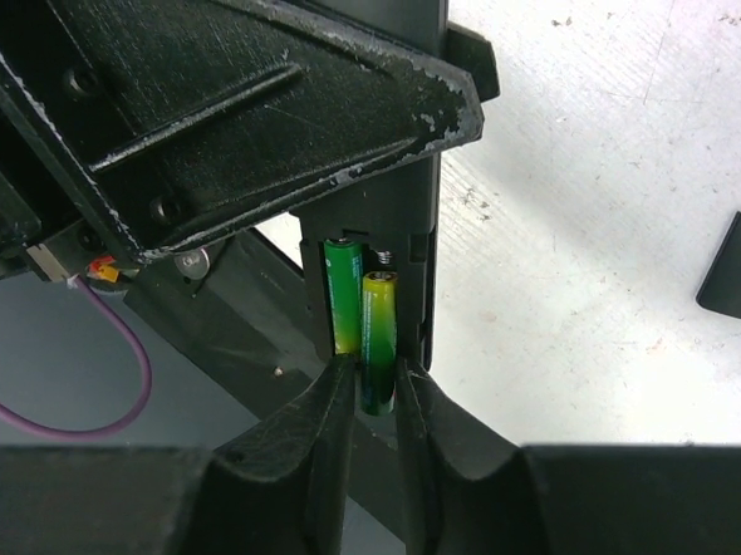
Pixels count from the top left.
Where along the depth axis is the green-yellow battery seen at (378,354), counting from the camera? Roughly 13.9 centimeters.
Compute the distance from the fingertips to the green battery seen at (342,254). I estimate 3.8 centimeters.
